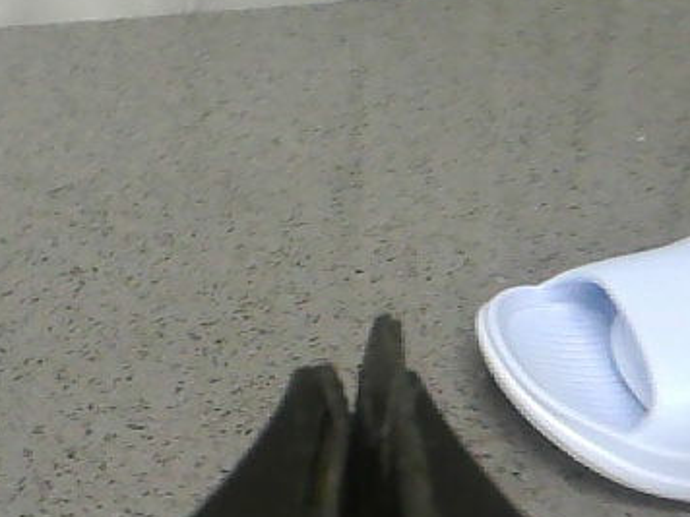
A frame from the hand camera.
**Question:** Tell me how far into the scene the surface at (495, 254) sits, measured from the camera. I need it in cm. Tell me briefly.
**Answer:** Maybe 44.0 cm.

**Question:** How far back from the lens is the surface at (101, 18)? I need it in cm. Tell me briefly.
**Answer:** 61.7 cm, roughly.

**Question:** what's the real distance the surface at (342, 295) to the surface at (276, 370)
I need it in cm. Tell me briefly.
**Answer:** Somewhere around 5.2 cm.

**Question:** What distance is the surface at (342, 295) from the camera at? I need it in cm. Tell me briefly.
**Answer:** Approximately 41.7 cm.

**Question:** Can you tell how much farther the camera is from the surface at (382, 148) than from the surface at (276, 370)? I need it in cm. Tell me briefly.
**Answer:** About 12.6 cm further away.

**Question:** Estimate the camera's range to the surface at (237, 510). I need it in cm. Answer in a sentence.
**Answer:** I'd estimate 8.5 cm.

**Question:** Work out how far the surface at (72, 347) is from the camera's viewpoint. I need it in cm. Tell me briefly.
**Answer:** 39.3 cm.

